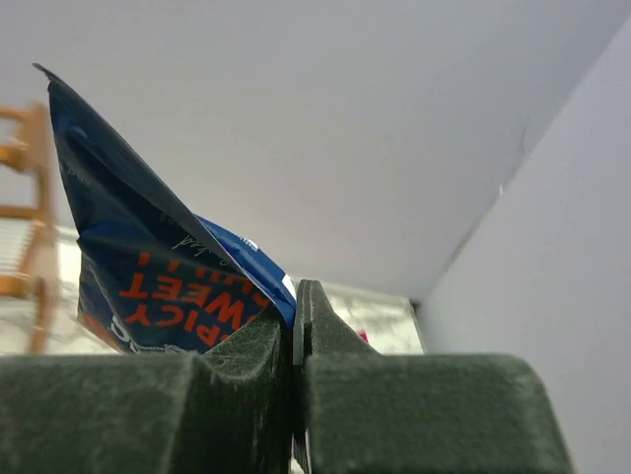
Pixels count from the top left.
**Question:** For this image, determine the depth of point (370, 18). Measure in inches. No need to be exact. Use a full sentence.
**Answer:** The range from the camera to point (370, 18) is 20 inches.

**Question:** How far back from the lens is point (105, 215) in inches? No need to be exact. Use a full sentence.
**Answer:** The image puts point (105, 215) at a depth of 5 inches.

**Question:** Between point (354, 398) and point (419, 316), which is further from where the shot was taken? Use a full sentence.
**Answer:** Between point (354, 398) and point (419, 316), the one that lies farther from the camera is point (419, 316).

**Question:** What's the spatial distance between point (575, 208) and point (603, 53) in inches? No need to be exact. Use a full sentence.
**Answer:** Measured in 3D, the distance from point (575, 208) to point (603, 53) is 9 inches.

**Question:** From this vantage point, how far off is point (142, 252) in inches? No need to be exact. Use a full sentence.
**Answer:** Point (142, 252) lies at roughly 5 inches from the camera.

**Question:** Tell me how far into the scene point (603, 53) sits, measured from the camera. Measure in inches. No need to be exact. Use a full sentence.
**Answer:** The distance from the camera to point (603, 53) is 22 inches.

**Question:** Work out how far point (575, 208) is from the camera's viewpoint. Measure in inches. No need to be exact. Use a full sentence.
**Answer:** Point (575, 208) sits 22 inches from the camera.

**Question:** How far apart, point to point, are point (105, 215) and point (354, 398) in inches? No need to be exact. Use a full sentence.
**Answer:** The 3D distance between point (105, 215) and point (354, 398) comes to 5 inches.

